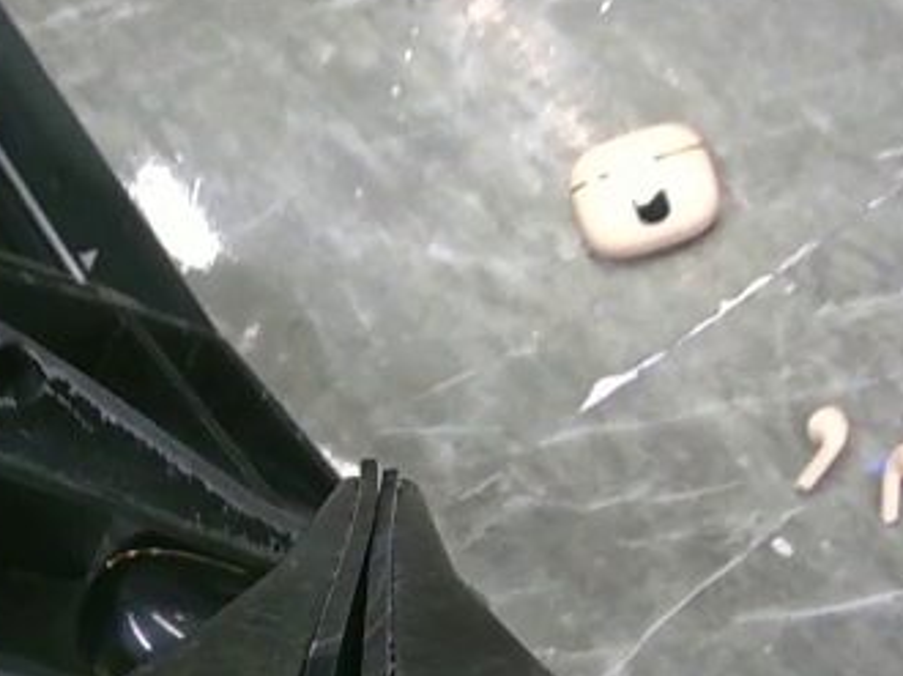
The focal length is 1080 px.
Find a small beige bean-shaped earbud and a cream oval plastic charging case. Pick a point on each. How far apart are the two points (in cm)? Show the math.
Small beige bean-shaped earbud: pixel (825, 428), depth: about 38.8 cm
Cream oval plastic charging case: pixel (644, 184), depth: about 39.6 cm
Gap across the image: about 11.0 cm
Depth gap = 39.6 - 38.8 = 0.8 cm
Straight-line distance = sqrt(gap across the image^2 + depth gap^2) = sqrt(11.0^2 + 0.8^2) = 11.0 cm
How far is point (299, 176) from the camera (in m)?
0.45
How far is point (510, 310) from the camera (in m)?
0.43
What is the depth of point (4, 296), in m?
0.18
